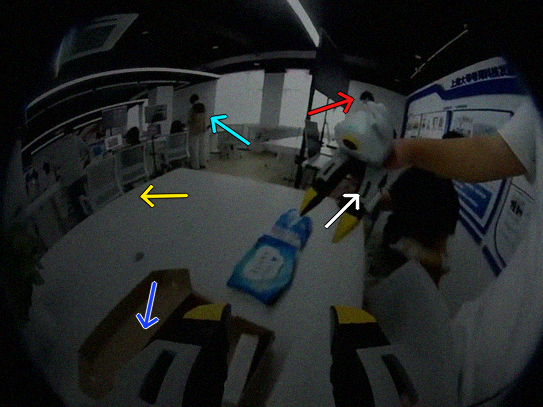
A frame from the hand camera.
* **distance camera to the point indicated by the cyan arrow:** 4.53 m.
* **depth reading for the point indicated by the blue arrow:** 0.20 m.
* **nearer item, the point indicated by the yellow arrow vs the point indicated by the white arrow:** The point indicated by the white arrow.
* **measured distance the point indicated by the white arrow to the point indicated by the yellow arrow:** 0.95 m.
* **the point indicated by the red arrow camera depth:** 3.39 m.
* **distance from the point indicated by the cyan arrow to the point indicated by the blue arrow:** 5.78 m.
